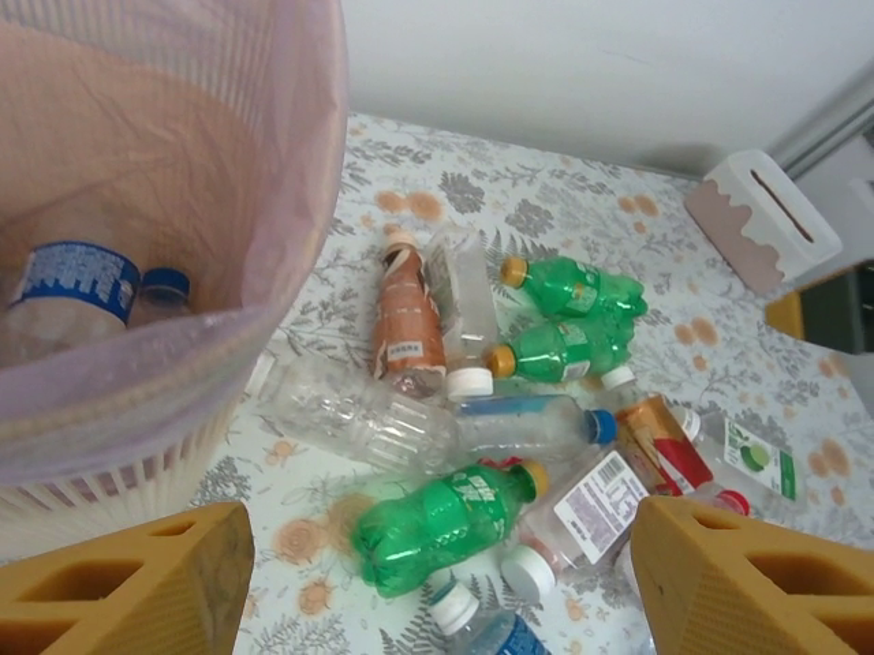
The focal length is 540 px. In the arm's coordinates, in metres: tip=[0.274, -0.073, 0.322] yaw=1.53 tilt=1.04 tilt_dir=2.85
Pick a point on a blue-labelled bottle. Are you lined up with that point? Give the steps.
Blue-labelled bottle: pixel (63, 294)
Going straight down, the gripper lands at: (256, 619)
Offset right in the picture ≈ -0.137 m
Offset up in the picture ≈ 0.149 m
Picture right, in the arm's axes = (cos(yaw), sin(yaw)) = (cos(1.53), sin(1.53)) = (0.041, 0.999)
Picture up, in the arm's axes = (-sin(yaw), cos(yaw)) = (-0.999, 0.041)
Move = offset right × picture right + offset up × picture up = -0.137 × (0.041, 0.999) + 0.149 × (-0.999, 0.041) = (-0.154, -0.131) m
Target = tip + move = (0.274, -0.073) + (-0.154, -0.131) = (0.120, -0.204) m
Length of the move = √((-0.154)² + (-0.131)²) = 0.202 m
Lined up (within 0.02 m)? 0.202 ≥ 0.02, so no
